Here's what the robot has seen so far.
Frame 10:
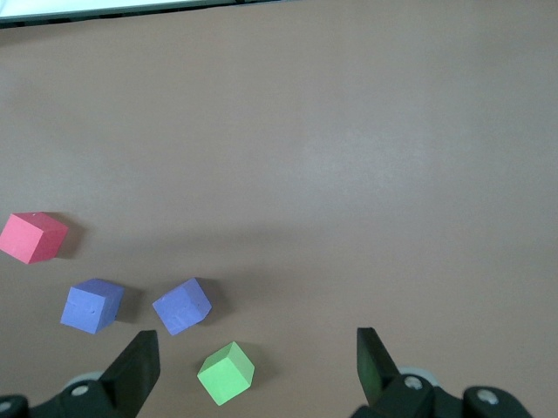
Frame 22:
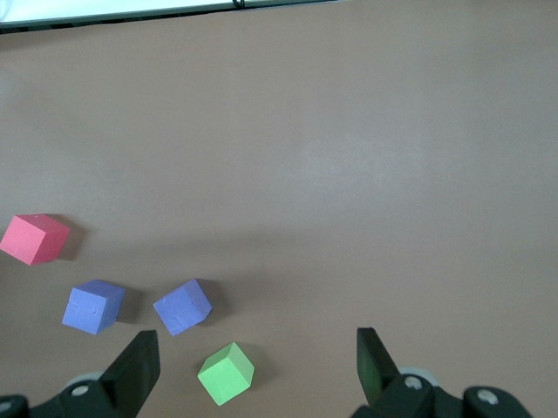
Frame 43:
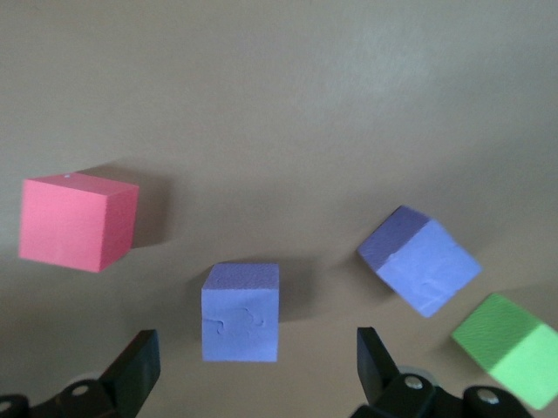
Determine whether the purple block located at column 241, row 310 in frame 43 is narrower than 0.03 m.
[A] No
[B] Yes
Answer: [A]
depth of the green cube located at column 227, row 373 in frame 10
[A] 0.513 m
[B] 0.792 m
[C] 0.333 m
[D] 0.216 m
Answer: [A]
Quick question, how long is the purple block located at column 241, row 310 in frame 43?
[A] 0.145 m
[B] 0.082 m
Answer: [B]
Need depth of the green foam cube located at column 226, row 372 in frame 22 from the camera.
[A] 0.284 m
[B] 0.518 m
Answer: [B]
